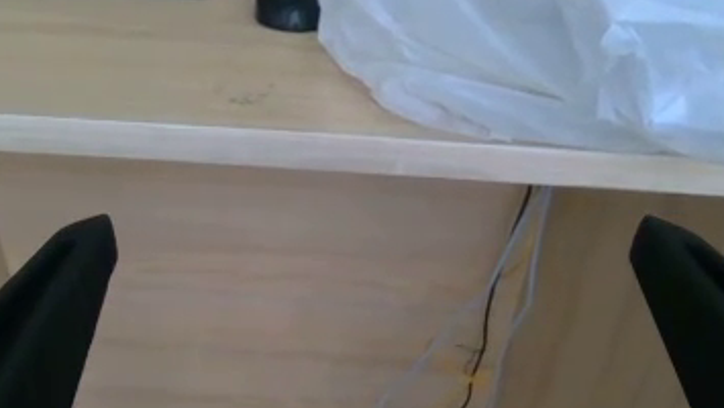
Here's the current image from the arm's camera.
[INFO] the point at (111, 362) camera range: 0.96 m
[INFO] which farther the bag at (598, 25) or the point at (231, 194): The point at (231, 194)
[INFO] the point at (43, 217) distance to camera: 0.81 m
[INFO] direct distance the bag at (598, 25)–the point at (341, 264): 0.66 m
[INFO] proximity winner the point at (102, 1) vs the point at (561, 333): The point at (102, 1)
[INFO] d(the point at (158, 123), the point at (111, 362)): 0.77 m
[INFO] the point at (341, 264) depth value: 0.85 m
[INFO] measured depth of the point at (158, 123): 0.30 m
